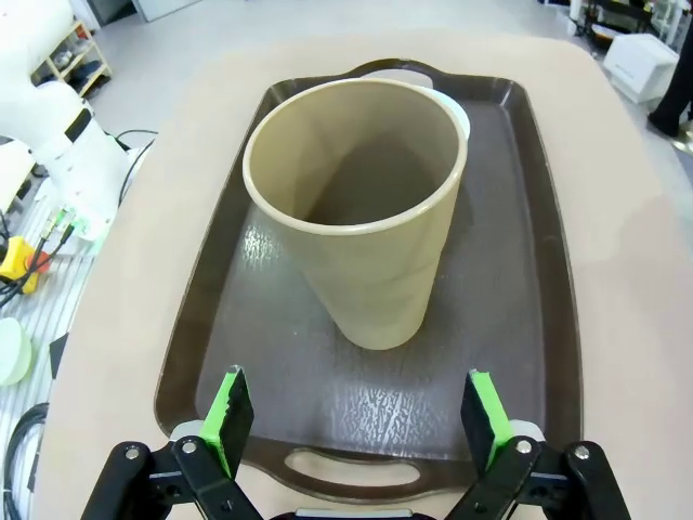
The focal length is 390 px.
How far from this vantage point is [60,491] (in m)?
0.24

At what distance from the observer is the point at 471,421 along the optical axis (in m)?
0.12

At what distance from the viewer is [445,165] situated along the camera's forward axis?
0.539 feet

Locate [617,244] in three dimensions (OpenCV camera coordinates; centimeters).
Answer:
(23.4, -2.3, 28.4)

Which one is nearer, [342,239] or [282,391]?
[342,239]

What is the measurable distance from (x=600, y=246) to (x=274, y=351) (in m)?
0.28

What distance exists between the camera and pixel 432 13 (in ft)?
7.29

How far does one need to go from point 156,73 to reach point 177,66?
0.621 ft

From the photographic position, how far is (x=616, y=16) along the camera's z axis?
1.65m

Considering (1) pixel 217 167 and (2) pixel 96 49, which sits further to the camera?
(2) pixel 96 49

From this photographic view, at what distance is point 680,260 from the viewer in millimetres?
265

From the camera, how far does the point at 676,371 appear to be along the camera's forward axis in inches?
8.76

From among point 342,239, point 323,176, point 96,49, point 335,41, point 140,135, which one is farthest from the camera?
point 96,49

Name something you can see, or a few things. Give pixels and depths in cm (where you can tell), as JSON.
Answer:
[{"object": "tan-brown cup", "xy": [363, 217]}, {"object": "dark tray", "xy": [520, 239], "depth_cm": 29.7}]

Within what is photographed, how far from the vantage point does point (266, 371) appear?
274 millimetres

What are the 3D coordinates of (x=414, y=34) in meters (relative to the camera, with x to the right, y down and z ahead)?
(0.095, -0.339, 0.485)

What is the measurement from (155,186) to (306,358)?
0.899ft

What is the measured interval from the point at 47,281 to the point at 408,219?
27.50 inches
